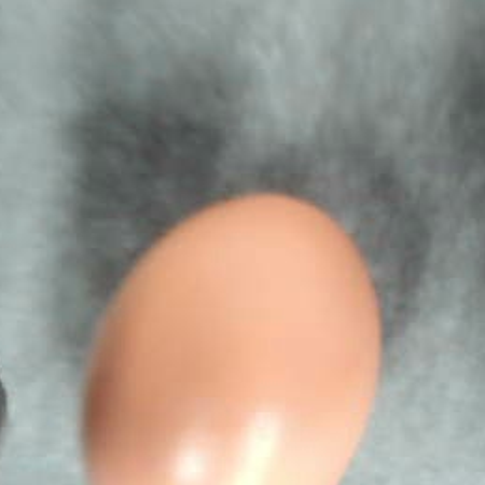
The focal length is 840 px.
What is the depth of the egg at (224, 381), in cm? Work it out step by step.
True size ~ 4.3 cm
Edge pixels: (95, 339), (364, 428)
Size in pixels = sqrt((364 - 95)**2 + (428 - 339)**2) = 283 px
Distance from the camera = focal length * true size / size in pixels = 840 * 4.3 / 283 = 12.8 cm
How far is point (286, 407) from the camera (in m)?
0.119
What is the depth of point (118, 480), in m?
0.122
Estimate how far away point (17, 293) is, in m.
0.156
